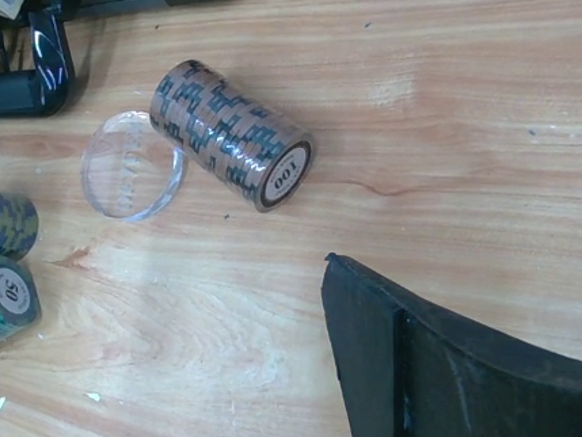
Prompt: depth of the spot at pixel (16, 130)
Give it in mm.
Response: Approx. 325 mm

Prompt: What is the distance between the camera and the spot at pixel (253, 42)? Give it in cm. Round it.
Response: Approx. 29 cm

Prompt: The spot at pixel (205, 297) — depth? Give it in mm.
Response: Approx. 272 mm

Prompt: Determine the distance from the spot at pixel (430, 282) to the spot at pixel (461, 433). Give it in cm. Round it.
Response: Approx. 17 cm

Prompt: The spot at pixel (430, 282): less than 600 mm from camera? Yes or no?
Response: Yes

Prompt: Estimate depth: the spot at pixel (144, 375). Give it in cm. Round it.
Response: Approx. 27 cm

